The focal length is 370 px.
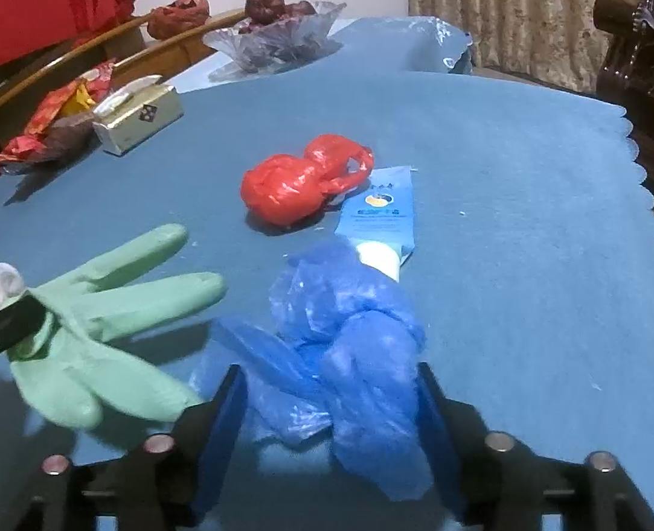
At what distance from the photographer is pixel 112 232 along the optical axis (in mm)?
303

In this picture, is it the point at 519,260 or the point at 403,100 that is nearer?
the point at 519,260

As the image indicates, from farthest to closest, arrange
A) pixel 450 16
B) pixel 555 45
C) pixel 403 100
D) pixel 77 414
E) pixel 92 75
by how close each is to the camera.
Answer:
1. pixel 450 16
2. pixel 555 45
3. pixel 92 75
4. pixel 403 100
5. pixel 77 414

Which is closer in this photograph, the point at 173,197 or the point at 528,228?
the point at 528,228

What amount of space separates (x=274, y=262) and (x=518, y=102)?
0.293 metres

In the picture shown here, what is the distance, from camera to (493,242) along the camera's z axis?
0.205 meters

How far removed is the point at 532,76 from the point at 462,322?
85.94 inches

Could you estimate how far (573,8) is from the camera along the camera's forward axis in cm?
122.3

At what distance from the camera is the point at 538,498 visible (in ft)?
0.171

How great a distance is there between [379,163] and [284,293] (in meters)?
0.174

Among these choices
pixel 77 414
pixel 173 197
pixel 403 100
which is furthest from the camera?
pixel 403 100

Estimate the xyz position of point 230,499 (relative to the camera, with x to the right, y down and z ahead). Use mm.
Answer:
(-41, 99, 131)

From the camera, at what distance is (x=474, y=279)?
0.621 feet

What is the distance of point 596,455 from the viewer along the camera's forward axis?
2.37 inches

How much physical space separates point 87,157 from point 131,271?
484 mm

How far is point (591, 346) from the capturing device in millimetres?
146

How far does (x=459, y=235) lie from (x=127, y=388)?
0.195 meters

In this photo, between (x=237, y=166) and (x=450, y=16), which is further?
(x=450, y=16)

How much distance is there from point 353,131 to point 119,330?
0.267m

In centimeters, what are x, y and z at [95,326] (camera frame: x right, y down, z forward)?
(-10.6, 2.7, 14.4)

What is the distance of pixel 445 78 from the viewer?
0.367m

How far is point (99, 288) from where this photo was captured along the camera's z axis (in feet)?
0.522

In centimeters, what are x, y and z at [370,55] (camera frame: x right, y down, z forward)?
(7.2, -35.2, 54.6)
